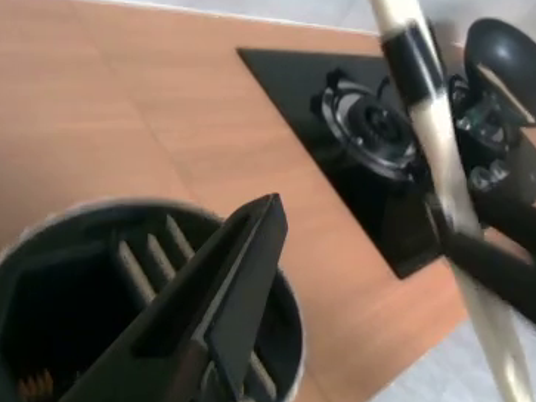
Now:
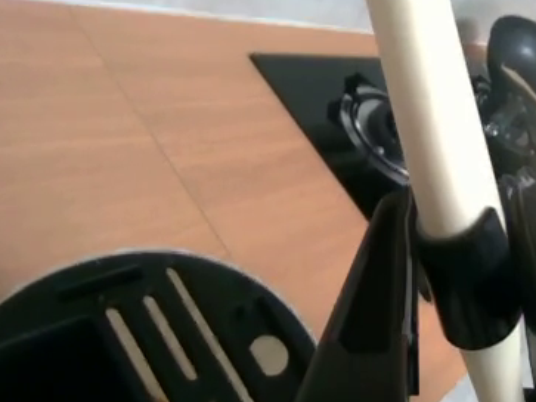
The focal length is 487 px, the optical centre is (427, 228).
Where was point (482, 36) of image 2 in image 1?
[460, 37]
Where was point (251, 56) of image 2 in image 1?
[238, 51]
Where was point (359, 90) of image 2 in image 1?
[340, 85]
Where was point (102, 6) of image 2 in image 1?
[98, 1]
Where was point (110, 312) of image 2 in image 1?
[121, 244]
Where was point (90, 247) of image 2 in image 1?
hidden
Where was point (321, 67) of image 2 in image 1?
[305, 63]
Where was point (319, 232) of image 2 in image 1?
[300, 214]
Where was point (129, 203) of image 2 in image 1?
[123, 180]
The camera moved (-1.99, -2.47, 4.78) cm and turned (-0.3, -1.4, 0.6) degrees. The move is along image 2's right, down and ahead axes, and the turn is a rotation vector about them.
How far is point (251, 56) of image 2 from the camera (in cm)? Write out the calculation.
Match in image 1: (238, 51)
Lens distortion: small
With the camera's turn undone = (238, 51) rotated by (0.3, 1.4, -0.6) degrees = (249, 52)
Disparity in y = 52 - 56 = -4 px, too small to triangulate
Depth by eye ≈ 67.3 cm
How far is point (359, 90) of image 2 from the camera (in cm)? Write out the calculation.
Match in image 1: (340, 85)
Lens distortion: small
With the camera's turn undone = (340, 85) rotated by (0.3, 1.4, -0.6) degrees = (351, 84)
Disparity in x = 351 - 359 = -8 px, too small to triangulate
Depth by eye ≈ 73.2 cm
